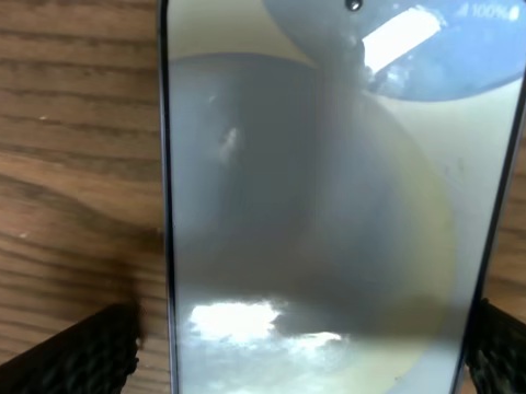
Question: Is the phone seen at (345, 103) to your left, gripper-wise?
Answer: no

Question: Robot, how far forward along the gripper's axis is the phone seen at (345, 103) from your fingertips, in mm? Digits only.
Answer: 9

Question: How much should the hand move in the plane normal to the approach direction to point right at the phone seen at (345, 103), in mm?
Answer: right: 13, then up: 56

